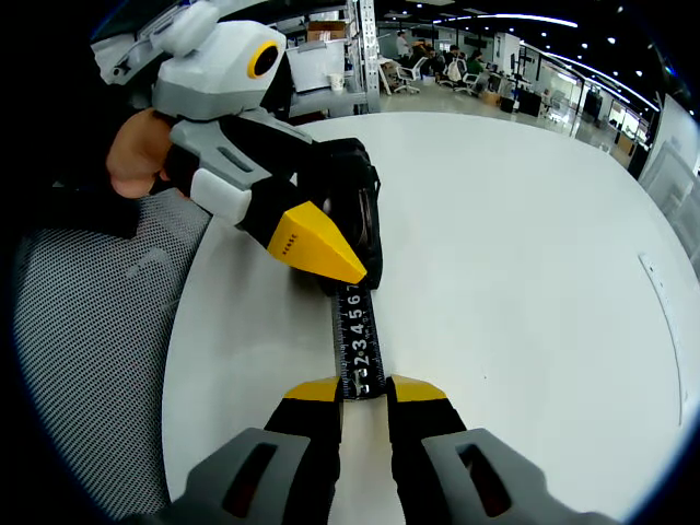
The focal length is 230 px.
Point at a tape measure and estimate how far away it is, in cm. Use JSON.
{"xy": [356, 339], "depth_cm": 11.8}
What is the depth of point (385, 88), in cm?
301.2
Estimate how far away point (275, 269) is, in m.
0.181
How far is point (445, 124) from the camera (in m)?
0.361
